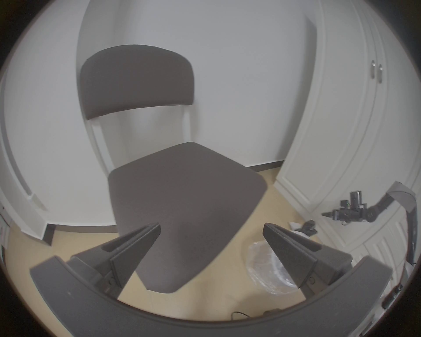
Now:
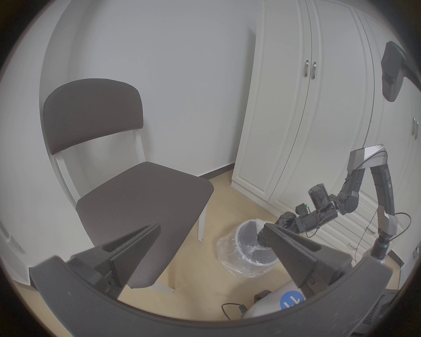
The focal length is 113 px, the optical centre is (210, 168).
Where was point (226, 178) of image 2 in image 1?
[270, 175]
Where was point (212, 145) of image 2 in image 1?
[262, 137]
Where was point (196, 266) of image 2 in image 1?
[218, 262]
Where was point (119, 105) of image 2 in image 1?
[169, 75]
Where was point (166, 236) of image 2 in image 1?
[205, 237]
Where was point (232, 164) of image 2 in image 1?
[281, 162]
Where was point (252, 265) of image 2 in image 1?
[281, 283]
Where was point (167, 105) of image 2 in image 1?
[221, 85]
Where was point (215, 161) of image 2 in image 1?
[262, 154]
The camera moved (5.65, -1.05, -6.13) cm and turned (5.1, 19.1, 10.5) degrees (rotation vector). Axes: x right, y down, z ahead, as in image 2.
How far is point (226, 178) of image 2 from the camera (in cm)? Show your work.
Same point in image 1: (270, 175)
Lens distortion: too large to triangulate
Depth by eye ≈ 126.4 cm
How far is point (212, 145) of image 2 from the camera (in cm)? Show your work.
Same point in image 1: (262, 137)
Lens distortion: too large to triangulate
Depth by eye ≈ 100.7 cm
